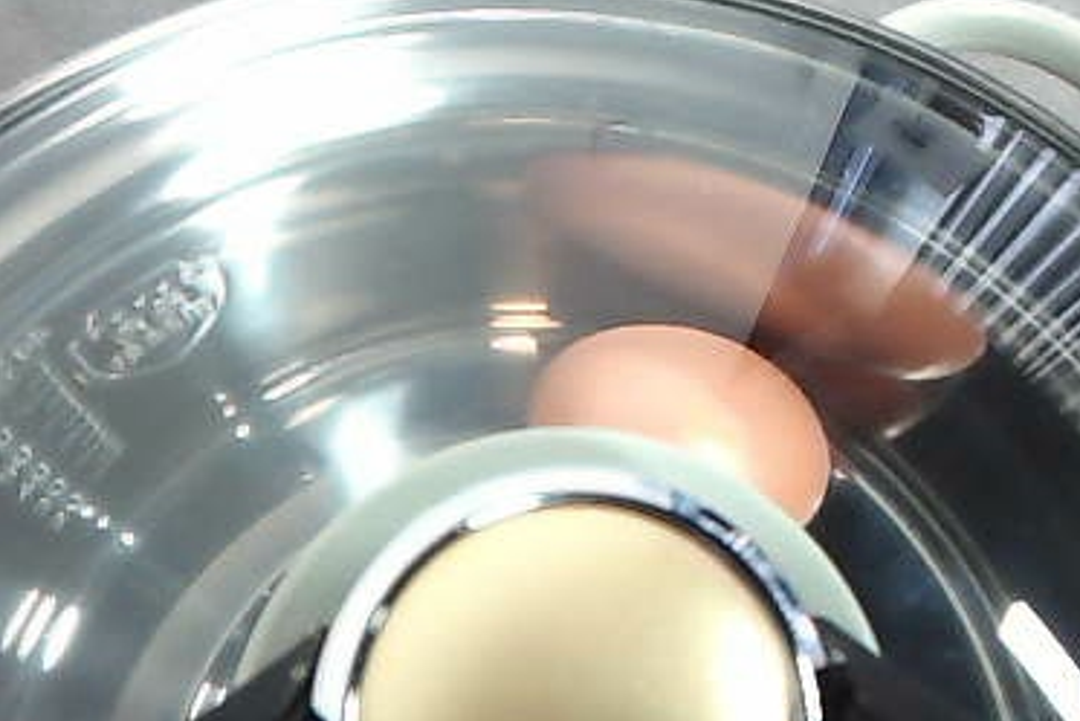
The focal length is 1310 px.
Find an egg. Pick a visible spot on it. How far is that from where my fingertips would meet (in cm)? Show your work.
Where the fingertips would meet: at (571, 669), depth ≈ 13.3 cm
Egg: at (687, 418), depth ≈ 20.8 cm
Ahead = object depth − fingertip depth = 20.8 − 13.3 = 7.5 cm
Right of the fingertips ≈ 1.8 cm
Down from the fingertips ≈ -2.5 cm
Total distance = √(ahead² + right² + down²) = √(7.5² + 1.8² + (-2.5)²) = 8.1 cm
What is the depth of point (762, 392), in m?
0.217
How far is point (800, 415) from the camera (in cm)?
22.0
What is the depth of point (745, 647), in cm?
11.3
